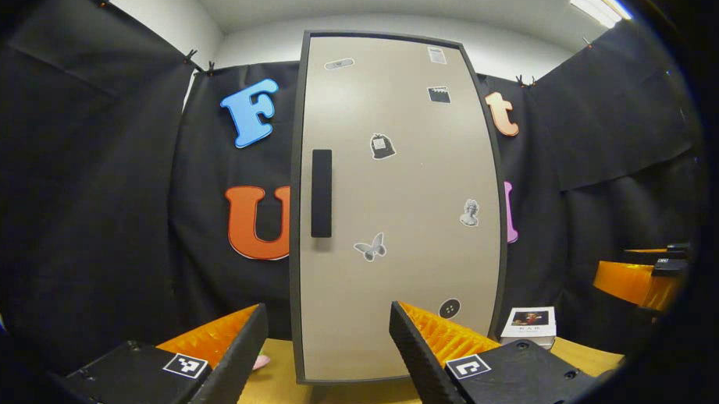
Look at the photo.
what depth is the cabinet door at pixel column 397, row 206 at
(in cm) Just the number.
42
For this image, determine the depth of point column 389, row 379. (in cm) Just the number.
38
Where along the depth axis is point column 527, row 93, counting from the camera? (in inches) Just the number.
44
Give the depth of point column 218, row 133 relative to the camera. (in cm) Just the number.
96
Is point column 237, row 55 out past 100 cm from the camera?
yes
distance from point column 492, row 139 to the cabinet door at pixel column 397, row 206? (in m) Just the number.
0.27
